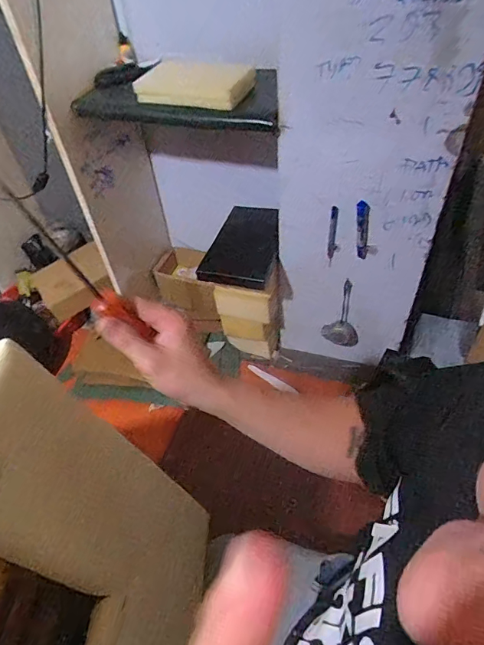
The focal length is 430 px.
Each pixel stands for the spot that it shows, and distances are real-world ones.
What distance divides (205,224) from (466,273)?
717mm

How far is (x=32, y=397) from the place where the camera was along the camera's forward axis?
1.474ft

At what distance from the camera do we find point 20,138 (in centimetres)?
130.5

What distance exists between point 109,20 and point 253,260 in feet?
1.953

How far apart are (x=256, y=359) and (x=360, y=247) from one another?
44.7cm

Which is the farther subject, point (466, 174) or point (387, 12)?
point (466, 174)

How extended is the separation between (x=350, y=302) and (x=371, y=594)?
29.75 inches

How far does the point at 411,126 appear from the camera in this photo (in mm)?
680

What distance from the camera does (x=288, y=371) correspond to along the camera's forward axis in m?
1.158

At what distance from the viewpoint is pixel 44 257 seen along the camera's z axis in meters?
1.456

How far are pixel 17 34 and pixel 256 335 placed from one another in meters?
0.791

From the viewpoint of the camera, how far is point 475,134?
2.285ft

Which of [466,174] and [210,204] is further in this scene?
[210,204]

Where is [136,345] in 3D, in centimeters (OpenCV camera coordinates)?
(-10.0, 2.2, 40.8)

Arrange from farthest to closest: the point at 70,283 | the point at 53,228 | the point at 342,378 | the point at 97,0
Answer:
the point at 53,228
the point at 70,283
the point at 342,378
the point at 97,0

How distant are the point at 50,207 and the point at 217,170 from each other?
2.087ft

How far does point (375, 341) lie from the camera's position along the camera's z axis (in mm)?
1064

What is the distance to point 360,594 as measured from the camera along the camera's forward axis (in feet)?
1.084

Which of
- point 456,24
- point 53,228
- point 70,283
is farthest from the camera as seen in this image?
point 53,228

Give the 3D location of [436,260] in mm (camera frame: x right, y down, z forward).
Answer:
(447, -142, 987)

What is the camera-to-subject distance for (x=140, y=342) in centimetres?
41.1

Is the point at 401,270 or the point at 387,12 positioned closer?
the point at 387,12

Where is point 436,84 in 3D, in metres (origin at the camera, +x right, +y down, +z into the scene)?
(0.284, -0.347, 0.626)
